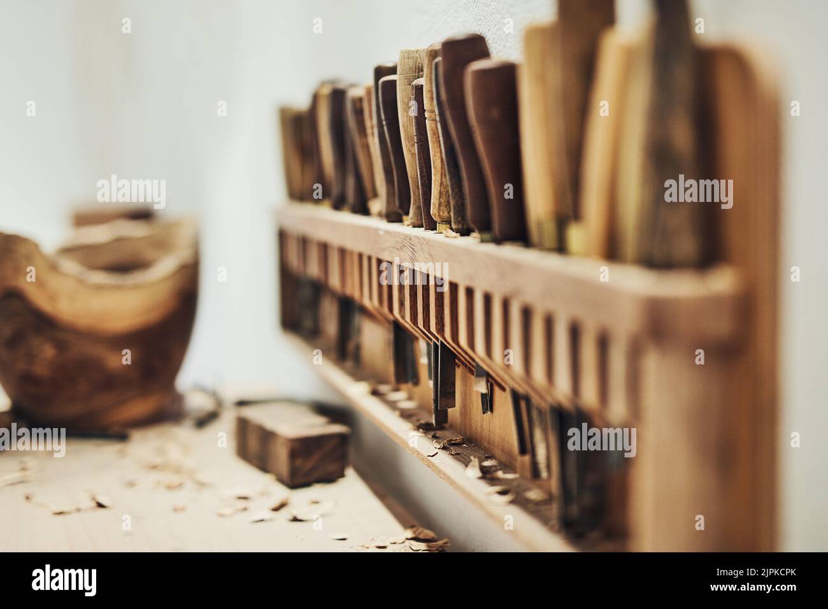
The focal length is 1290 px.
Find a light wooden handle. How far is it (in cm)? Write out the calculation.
Pixel: (604, 143)
Opposite edges: (595, 254), (613, 27)
Span in the image = √((613 - 595)² + (254 - 27)²) = 228 px
True span ≈ 12.7 cm
Depth = focal length × true span / span in the image = 1290 × 12.7 / 228 = 71.9 cm
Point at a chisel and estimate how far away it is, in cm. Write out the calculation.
Pixel: (542, 137)
Opposite edges: (537, 23), (547, 248)
Span in the image = √((547 - 537)² + (248 - 23)²) = 225 px
True span ≈ 13.5 cm
Depth = focal length × true span / span in the image = 1290 × 13.5 / 225 = 77.4 cm
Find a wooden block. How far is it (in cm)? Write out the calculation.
Pixel: (292, 443)
Opposite edges: (236, 424), (347, 460)
Span in the image = √((347 - 236)² + (460 - 424)²) = 117 px
True span ≈ 11.5 cm
Depth = focal length × true span / span in the image = 1290 × 11.5 / 117 = 126.8 cm
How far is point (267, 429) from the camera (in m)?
1.281
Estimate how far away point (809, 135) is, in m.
0.734
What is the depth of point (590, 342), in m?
0.729
